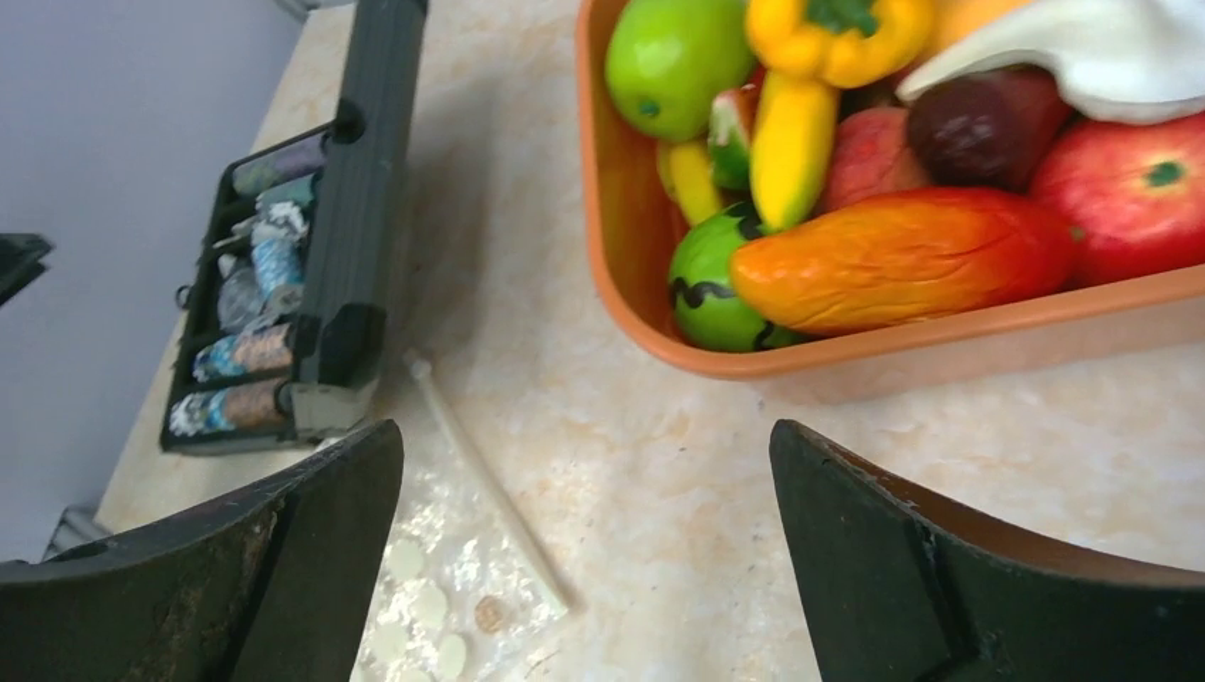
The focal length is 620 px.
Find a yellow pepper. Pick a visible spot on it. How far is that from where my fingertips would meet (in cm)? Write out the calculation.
Where the fingertips would meet: at (586, 430), depth ~ 14.9 cm
Yellow pepper: at (843, 43), depth ~ 24.0 cm
Forward = object depth - fingertip depth = 24.0 - 14.9 = 9.1 cm
Right of the fingertips ~ 9.9 cm
Down from the fingertips ~ -13.9 cm
Total distance = sqrt(forward**2 + right**2 + down**2) = sqrt(9.1**2 + 9.9**2 + (-13.9)**2) = 19.3 cm
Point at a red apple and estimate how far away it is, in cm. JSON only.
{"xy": [1119, 178], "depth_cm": 20.6}
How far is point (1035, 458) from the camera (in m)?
0.324
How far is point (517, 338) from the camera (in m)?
0.505
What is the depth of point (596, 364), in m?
0.465
